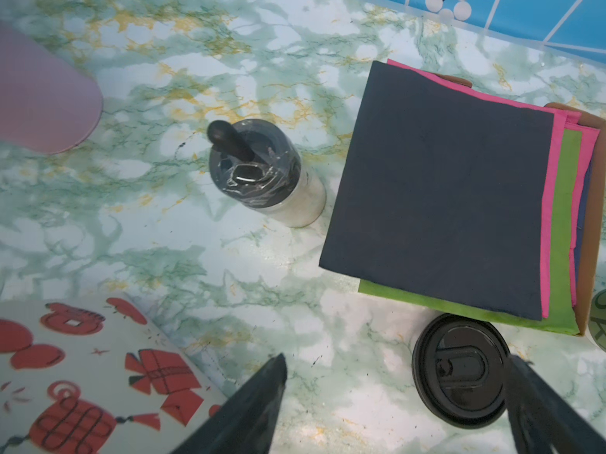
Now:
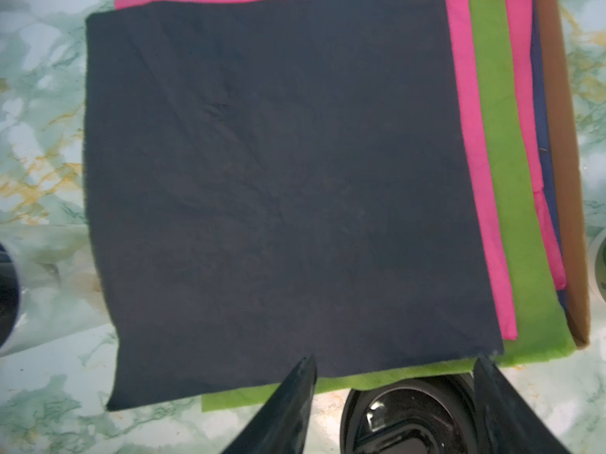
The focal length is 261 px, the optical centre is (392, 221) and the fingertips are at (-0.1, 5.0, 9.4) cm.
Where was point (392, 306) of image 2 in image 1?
[485, 274]
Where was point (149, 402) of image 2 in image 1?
[336, 271]
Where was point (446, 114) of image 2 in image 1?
[536, 187]
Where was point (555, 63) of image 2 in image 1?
[596, 187]
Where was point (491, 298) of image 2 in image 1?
[539, 291]
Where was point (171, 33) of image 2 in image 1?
[412, 87]
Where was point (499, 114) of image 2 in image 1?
[562, 200]
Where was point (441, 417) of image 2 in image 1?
[492, 351]
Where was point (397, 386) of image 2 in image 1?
[468, 326]
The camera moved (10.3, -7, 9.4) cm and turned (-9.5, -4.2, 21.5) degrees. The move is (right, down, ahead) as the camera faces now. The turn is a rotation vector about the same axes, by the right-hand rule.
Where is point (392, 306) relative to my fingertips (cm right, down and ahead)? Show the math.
Match in image 1: (485, 274)
Lens distortion: small
Without the rotation = (485, 274) rotated by (9.5, 4.2, -21.5) degrees = (511, 190)
Disparity in x = 511 - 392 = 119 px
Pixels from centre = 511 - 392 = 119 px
Depth = (focal length · move right - pixels from centre · move ahead) / disparity = (261 · 10.3 - 119 · 9.4) / 119 = (2688.3 - 1118.6) / 119 = 1569.7 / 119 = 13.2 cm
Right of the camera ≈ 0.0 cm
Down from the camera ≈ 4.0 cm
Offset = (right, down, depth) - fingertips = (0.0, 4.0, 13.2) - (-0.1, 5.0, 9.4) = (0.1, -1.0, 3.8) cm
Between the fingers? no
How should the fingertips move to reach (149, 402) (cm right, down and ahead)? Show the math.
Match in image 1: (336, 271)
Lens distortion: small
Without the rotation = (336, 271) rotated by (9.5, 4.2, -21.5) degrees = (370, 241)
Disparity in x = 370 - 149 = 221 px
Pixels from centre = 370 - 392 = -22 px
Depth = (focal length · move right - pixels from centre · move ahead) / disparity = (261 · 10.3 - (-22) · 9.4) / 221 = (2688.3 - (-206.8)) / 221 = 2895.1 / 221 = 13.1 cm
Right of the camera ≈ -12.4 cm
Down from the camera ≈ 8.6 cm
Offset = (right, down, depth) - fingertips = (-12.4, 8.6, 13.1) - (-0.1, 5.0, 9.4) = (-12.3, 3.6, 3.7) cm
Between the fingers? no
